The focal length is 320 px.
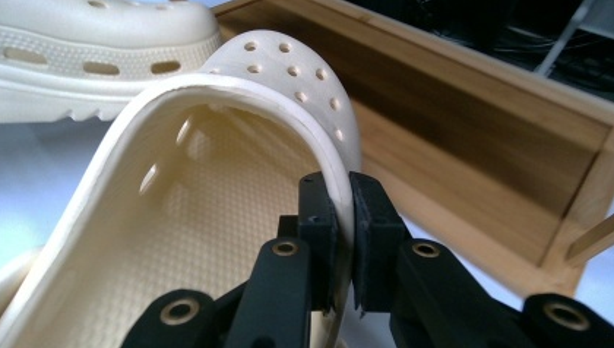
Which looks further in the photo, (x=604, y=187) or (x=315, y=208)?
(x=604, y=187)

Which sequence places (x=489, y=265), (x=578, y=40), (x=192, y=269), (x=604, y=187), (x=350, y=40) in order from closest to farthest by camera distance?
(x=192, y=269), (x=489, y=265), (x=604, y=187), (x=350, y=40), (x=578, y=40)

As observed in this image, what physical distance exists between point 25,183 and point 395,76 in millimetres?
339

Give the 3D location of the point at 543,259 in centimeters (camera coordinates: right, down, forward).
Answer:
(14.9, 5.4, 20.1)

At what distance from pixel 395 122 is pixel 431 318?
0.25m

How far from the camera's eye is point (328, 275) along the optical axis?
79 millimetres

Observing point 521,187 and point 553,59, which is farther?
point 553,59

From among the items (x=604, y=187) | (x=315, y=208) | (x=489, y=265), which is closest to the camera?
(x=315, y=208)

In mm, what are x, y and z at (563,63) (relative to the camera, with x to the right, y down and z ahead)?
(1204, -518, 1487)

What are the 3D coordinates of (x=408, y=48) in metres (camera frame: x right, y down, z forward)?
(0.116, -0.143, 0.362)

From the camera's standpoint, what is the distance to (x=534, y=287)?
0.19 meters

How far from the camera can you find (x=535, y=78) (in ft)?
1.07

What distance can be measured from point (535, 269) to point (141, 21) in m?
0.28

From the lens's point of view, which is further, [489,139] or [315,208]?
[489,139]

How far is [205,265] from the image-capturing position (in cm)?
16.7

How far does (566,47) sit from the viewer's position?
1477 millimetres

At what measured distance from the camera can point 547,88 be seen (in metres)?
0.32

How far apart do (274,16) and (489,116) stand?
0.939 feet

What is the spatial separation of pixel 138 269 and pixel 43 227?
126mm

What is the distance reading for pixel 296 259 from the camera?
67 millimetres

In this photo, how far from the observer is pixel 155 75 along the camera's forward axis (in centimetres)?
19.5

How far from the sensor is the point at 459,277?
61 millimetres

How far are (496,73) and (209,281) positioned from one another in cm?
34.2
